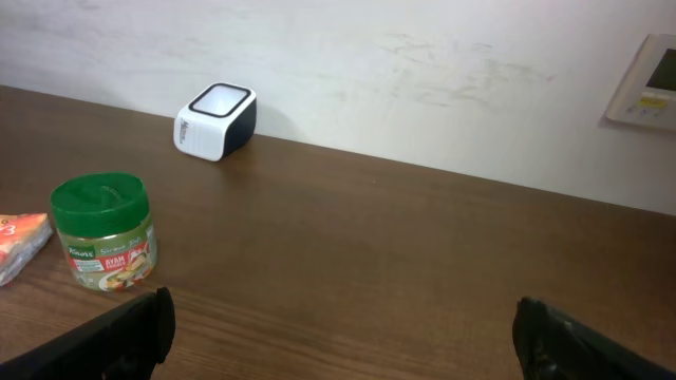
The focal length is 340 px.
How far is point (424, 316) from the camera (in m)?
0.321
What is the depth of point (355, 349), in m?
0.279
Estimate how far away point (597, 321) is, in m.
0.348
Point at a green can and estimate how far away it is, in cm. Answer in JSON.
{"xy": [99, 201], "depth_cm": 26.7}
